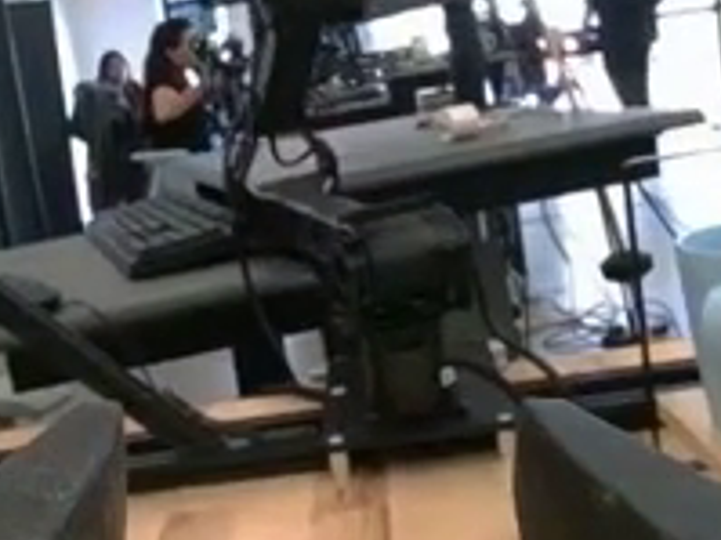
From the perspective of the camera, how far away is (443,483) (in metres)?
0.73

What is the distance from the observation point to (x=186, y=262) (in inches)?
47.21

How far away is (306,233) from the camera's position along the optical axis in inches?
34.53

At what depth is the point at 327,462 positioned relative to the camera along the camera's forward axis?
30.82 inches

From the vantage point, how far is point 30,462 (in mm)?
88

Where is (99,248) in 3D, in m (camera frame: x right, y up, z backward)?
(-0.319, 0.026, -1.398)

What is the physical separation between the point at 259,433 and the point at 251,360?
325 millimetres

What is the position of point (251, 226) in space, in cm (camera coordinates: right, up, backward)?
(-9.5, 3.7, -99.4)

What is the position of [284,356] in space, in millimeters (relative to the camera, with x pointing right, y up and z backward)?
(-75, -81, -1104)

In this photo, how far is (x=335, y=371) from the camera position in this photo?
884 mm

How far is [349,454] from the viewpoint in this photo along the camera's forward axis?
0.79 m

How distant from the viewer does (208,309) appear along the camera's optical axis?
1.09 meters

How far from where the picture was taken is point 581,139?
1.17 metres
